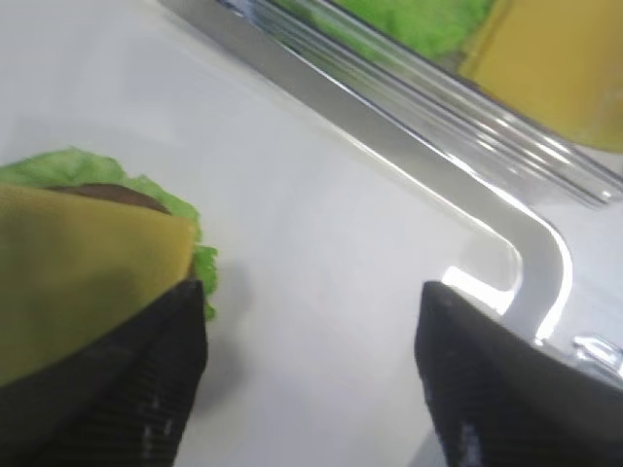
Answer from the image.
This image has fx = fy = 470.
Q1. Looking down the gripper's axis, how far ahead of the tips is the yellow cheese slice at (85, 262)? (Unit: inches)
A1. 2.2 inches

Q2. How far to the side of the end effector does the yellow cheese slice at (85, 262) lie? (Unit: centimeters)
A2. 8.4 centimeters to the left

